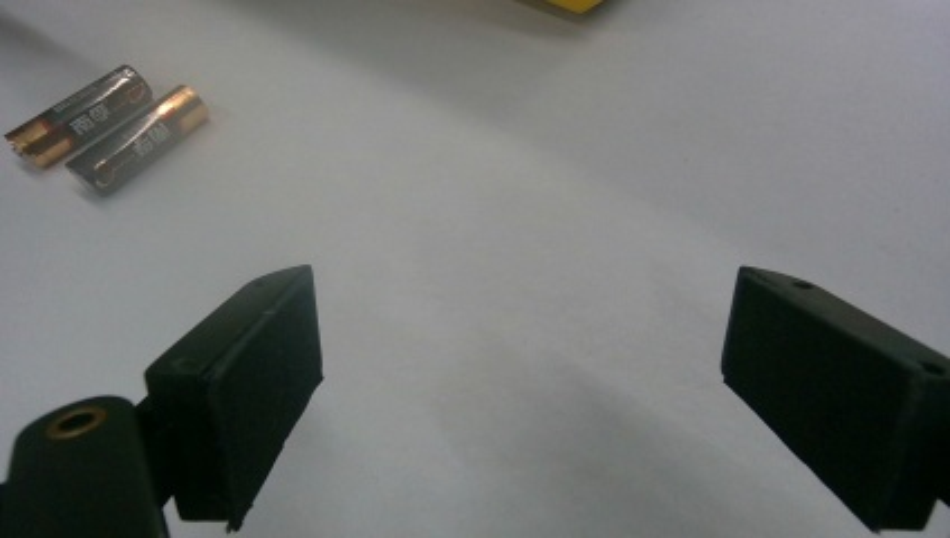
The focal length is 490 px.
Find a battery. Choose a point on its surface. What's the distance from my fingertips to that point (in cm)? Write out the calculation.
Where the fingertips would meet: pixel (512, 306), depth ≈ 11.2 cm
Battery: pixel (119, 155), depth ≈ 16.3 cm
Forward = object depth − fingertip depth = 16.3 − 11.2 = 5.1 cm
Right of the fingertips ≈ -12.8 cm
Down from the fingertips ≈ -4.7 cm
Straight-line distance = √(forward² + right² + down²) = √(5.1² + (-12.8)² + (-4.7)²) = 14.6 cm
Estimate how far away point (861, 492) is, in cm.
6.6
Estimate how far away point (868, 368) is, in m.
0.064
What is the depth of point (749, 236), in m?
0.154
